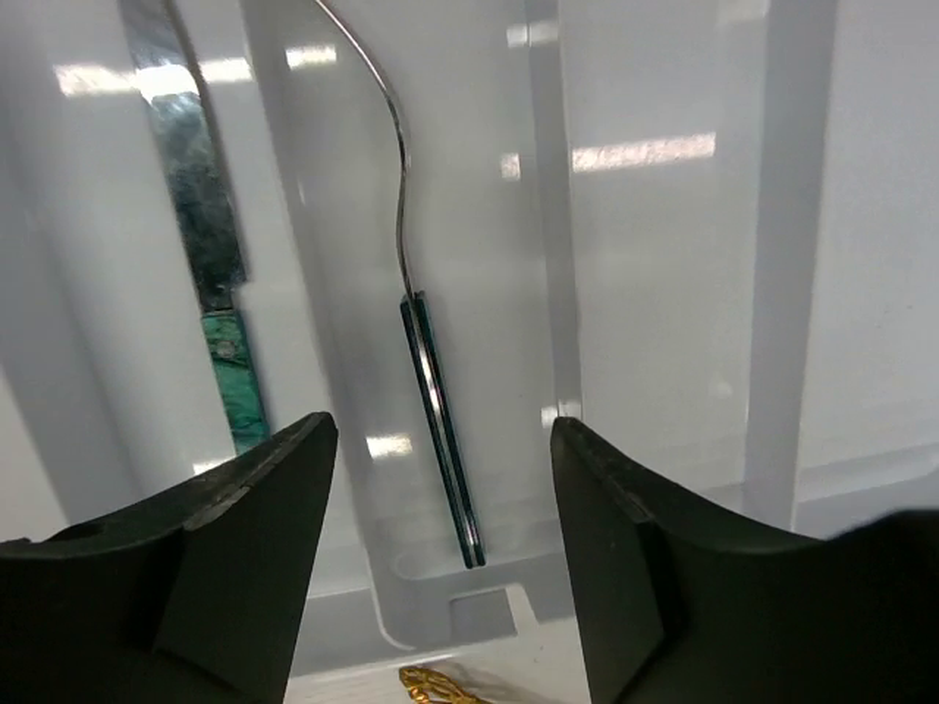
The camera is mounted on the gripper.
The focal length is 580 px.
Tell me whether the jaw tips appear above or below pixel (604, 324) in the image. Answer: In the image, the jaw tips are below pixel (604, 324).
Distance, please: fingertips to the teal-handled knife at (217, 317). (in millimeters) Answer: My estimate: 88 millimeters.
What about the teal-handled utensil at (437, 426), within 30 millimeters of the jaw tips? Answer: no
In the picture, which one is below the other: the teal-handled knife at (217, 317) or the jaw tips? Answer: In the picture, the jaw tips are below the teal-handled knife at (217, 317).
